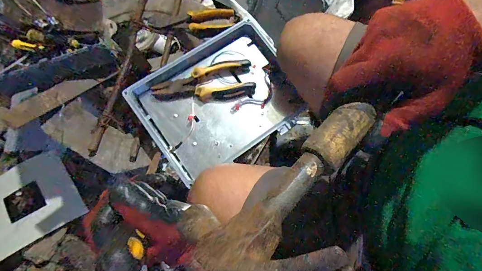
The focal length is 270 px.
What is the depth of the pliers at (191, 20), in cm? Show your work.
Edges: (154, 27), (236, 16)
Physical span across the view: about 17.5 cm
Apparent span = sqrt((236 - 154)^2 + (27 - 16)^2) = 83 px
Depth = focal length * physical span / apparent span = 270 * 17.5 / 83 = 56.9 cm
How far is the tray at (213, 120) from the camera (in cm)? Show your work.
Edges: (144, 127), (275, 51)
Physical span across the view: about 28.6 cm
Apparent span = sqrt((275 - 144)^2 + (127 - 51)^2) = 151 px
Depth = focal length * physical span / apparent span = 270 * 28.6 / 151 = 51.1 cm
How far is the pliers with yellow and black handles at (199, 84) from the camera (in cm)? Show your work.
Edges: (154, 96), (253, 82)
Physical span across the view: about 19.0 cm
Apparent span = sqrt((253 - 154)^2 + (96 - 82)^2) = 100 px
Depth = focal length * physical span / apparent span = 270 * 19.0 / 100 = 51.3 cm
